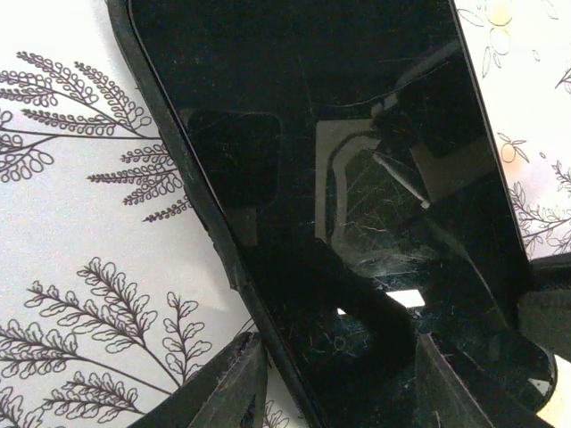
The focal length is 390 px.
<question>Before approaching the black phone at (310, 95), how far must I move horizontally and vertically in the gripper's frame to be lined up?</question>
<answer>Left: 0.008 m, then up: 0.059 m.</answer>
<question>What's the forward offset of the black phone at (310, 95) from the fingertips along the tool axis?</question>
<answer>Approx. 0.018 m.</answer>
